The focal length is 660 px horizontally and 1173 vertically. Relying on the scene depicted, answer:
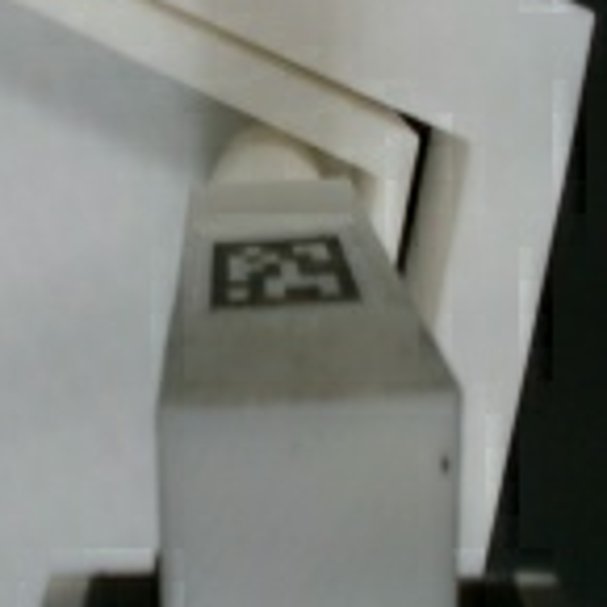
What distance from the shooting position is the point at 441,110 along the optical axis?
0.439 ft

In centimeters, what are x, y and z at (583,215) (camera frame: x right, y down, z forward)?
(6.9, -1.2, 16.9)

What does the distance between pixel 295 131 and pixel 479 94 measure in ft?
0.120

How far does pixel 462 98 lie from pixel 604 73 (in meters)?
0.051

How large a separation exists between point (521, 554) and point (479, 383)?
0.166ft

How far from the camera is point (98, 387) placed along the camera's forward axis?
164mm

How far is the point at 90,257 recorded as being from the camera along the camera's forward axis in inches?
6.26

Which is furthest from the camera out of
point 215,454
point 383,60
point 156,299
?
point 156,299

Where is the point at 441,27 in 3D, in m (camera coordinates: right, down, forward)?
(0.027, -0.030, 0.131)

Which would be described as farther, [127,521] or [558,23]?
[127,521]

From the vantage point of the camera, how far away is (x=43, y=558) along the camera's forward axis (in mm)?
170

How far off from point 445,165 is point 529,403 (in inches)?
2.18

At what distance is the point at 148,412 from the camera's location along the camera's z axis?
0.544ft

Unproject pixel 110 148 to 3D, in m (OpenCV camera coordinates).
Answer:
(-0.046, -0.021, 0.156)

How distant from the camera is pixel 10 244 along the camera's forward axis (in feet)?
0.516

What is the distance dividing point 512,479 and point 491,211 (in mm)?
56

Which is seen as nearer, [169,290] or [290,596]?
[290,596]

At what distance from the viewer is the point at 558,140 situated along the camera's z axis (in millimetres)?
137

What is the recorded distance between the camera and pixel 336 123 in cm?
13.4

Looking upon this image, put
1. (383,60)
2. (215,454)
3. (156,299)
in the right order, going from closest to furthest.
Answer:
(215,454)
(383,60)
(156,299)

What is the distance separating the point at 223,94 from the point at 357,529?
3.01 inches

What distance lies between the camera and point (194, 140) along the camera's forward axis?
157 millimetres

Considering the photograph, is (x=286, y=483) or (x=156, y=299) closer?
(x=286, y=483)
